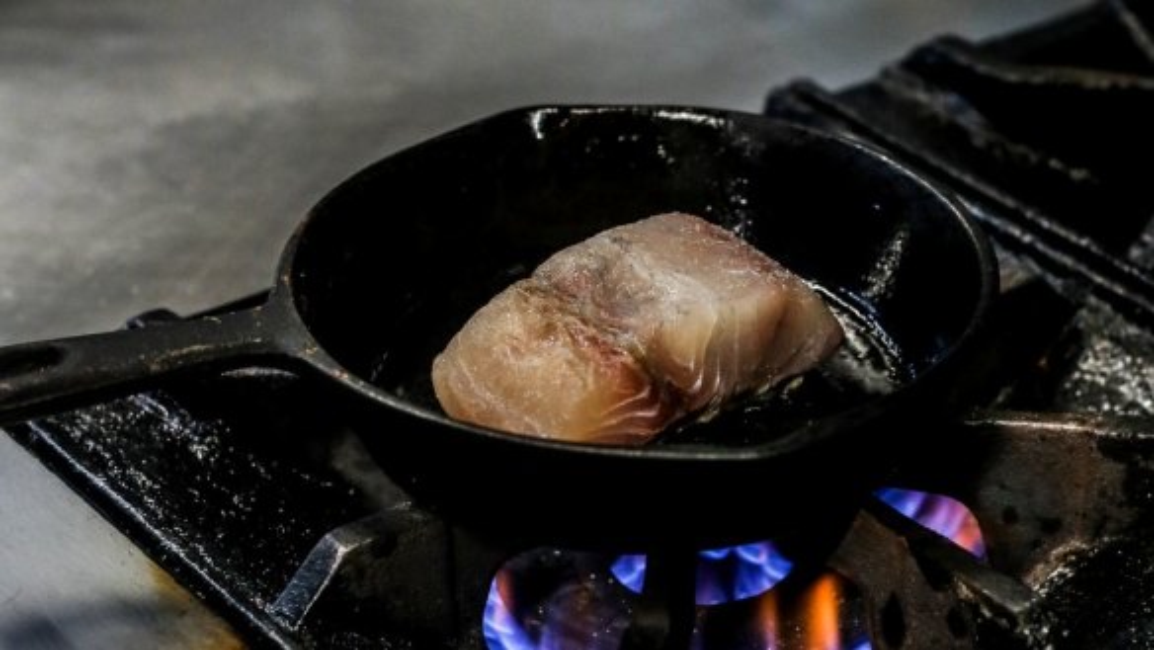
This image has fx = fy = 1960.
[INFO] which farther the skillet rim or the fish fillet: fish fillet
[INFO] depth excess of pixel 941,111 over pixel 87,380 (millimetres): 360
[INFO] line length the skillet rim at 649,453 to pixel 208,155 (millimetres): 432
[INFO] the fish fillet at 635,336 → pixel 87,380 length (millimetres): 163
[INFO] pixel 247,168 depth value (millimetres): 875
